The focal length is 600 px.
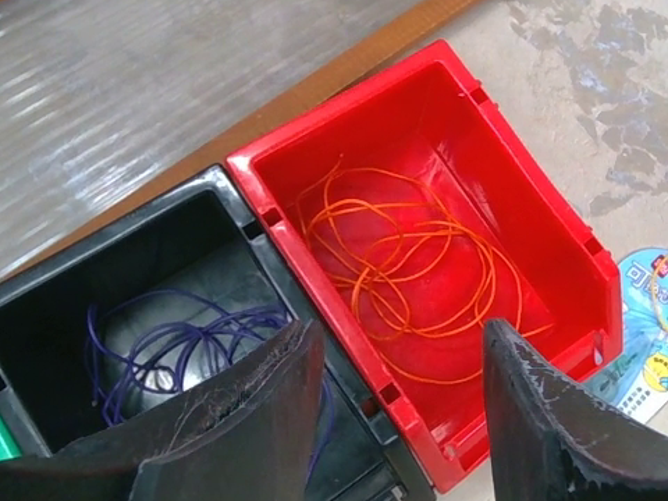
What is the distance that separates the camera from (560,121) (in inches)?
14.91

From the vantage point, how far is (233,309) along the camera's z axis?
13.09 inches

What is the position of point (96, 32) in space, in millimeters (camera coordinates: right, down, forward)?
(-140, -131, 381)

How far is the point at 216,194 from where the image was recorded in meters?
0.27

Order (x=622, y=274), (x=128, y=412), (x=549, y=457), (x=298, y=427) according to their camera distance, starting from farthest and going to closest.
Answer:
(x=622, y=274)
(x=128, y=412)
(x=298, y=427)
(x=549, y=457)

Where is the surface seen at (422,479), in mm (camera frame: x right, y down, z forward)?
(40, 102, 265)

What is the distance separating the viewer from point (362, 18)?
38.9 cm

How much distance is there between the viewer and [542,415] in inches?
3.24

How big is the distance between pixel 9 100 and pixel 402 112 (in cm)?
22.6

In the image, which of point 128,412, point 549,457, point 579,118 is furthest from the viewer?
point 579,118

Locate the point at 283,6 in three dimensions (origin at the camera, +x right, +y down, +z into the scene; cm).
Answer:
(-3.1, -15.7, 39.0)

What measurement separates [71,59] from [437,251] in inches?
9.58

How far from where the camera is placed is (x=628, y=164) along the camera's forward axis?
372mm

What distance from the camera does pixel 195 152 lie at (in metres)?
0.34

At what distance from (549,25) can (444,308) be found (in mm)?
218

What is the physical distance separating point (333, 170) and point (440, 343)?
0.367 feet

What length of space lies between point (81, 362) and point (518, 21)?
1.111 feet

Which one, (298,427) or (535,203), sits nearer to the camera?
(298,427)

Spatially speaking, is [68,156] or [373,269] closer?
[373,269]

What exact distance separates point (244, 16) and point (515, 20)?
0.597 ft

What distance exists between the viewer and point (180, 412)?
0.09m

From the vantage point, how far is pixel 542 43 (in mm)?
393

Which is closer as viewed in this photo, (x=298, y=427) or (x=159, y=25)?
(x=298, y=427)
